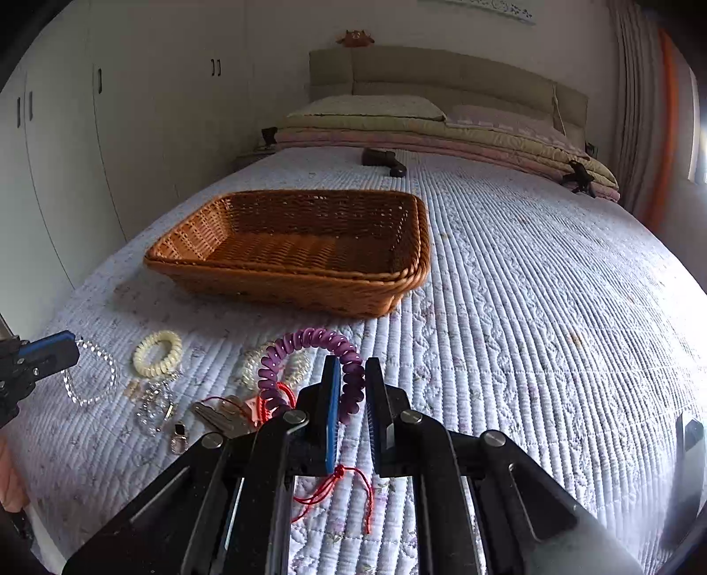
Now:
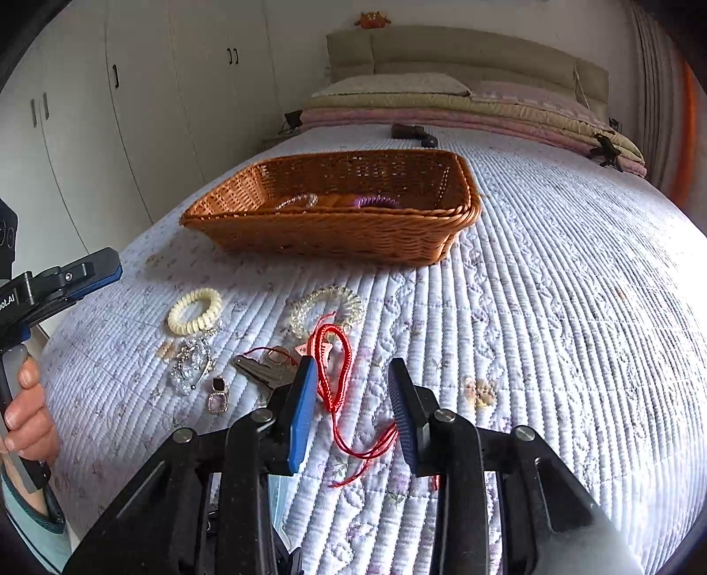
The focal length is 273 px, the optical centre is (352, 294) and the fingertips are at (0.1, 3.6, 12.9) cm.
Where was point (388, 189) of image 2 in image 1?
[346, 232]
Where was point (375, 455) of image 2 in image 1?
[315, 501]
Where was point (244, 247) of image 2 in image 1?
[203, 290]
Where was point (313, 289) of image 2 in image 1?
[265, 340]
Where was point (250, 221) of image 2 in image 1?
[207, 272]
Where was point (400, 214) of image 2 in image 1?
[346, 278]
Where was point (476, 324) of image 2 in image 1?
[417, 381]
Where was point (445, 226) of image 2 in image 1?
[390, 291]
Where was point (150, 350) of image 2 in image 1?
[119, 388]
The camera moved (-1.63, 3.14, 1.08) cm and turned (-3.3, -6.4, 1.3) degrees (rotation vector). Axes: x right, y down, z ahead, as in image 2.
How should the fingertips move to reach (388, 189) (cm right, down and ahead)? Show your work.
In image 1: (346, 232)
Lens distortion: too large to triangulate
Depth by eye ≈ 31.9 cm
Right of the camera ≈ 4.5 cm
Down from the camera ≈ -13.0 cm
From the fingertips = (right, down, depth) - fingertips = (4.5, -13.0, 31.9) - (0.1, 3.6, 12.9) = (4.4, -16.6, 19.0) cm
Between the fingers? no
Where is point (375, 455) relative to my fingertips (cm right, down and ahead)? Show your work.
In image 1: (315, 501)
Lens distortion: too large to triangulate
Depth by eye ≈ 11.7 cm
Right of the camera ≈ 1.2 cm
Down from the camera ≈ 8.0 cm
From the fingertips = (right, down, depth) - fingertips = (1.2, 8.0, 11.7) - (0.1, 3.6, 12.9) = (1.1, 4.4, -1.2) cm
Between the fingers? no
